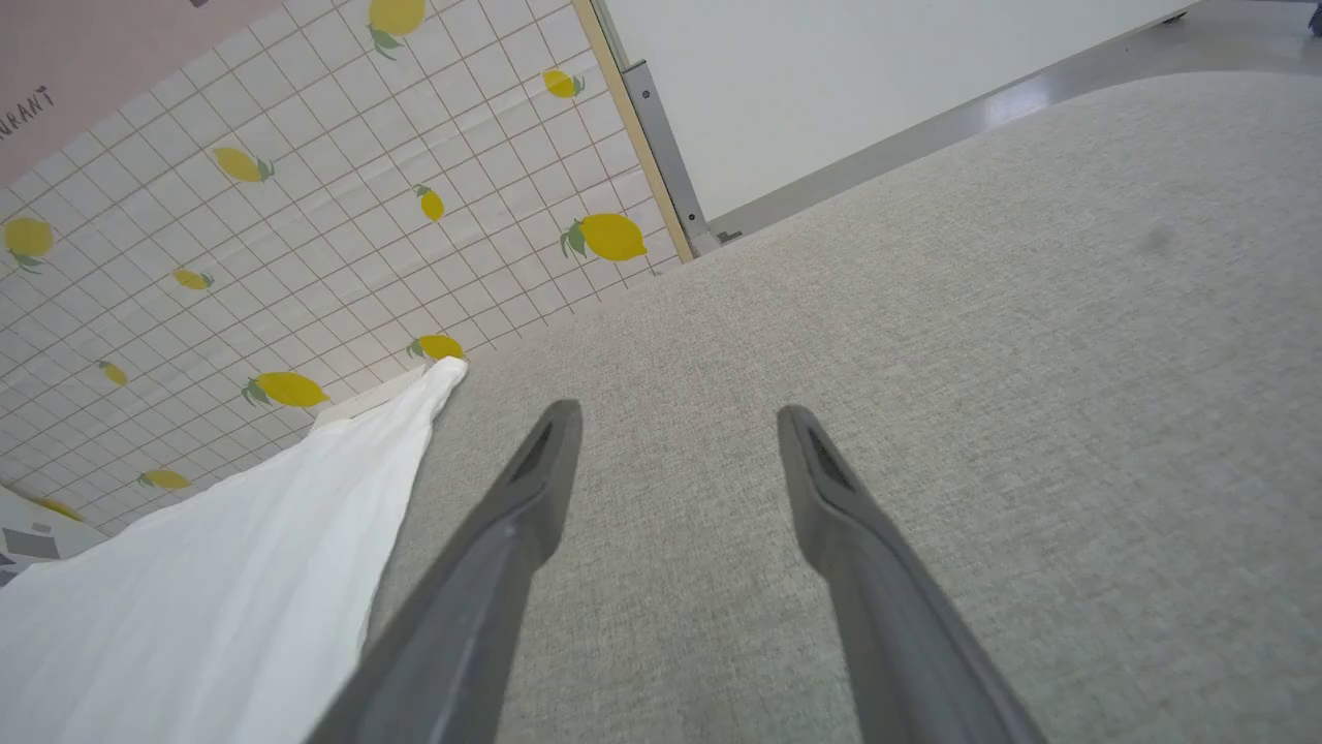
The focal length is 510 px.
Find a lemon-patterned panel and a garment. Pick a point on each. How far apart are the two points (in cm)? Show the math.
Lemon-patterned panel: pixel (257, 208), depth ≈ 65.9 cm
Garment: pixel (207, 580), depth ≈ 22.8 cm
Gap across the image ≈ 45.3 cm
Depth gap = 65.9 - 22.8 = 43.1 cm
Total distance = sqrt(gap across the image^2 + depth gap^2) = sqrt(45.3^2 + 43.1^2) = 62.5 cm
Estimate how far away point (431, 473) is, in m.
0.226
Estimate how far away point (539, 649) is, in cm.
13.8
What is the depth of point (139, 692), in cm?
18.6
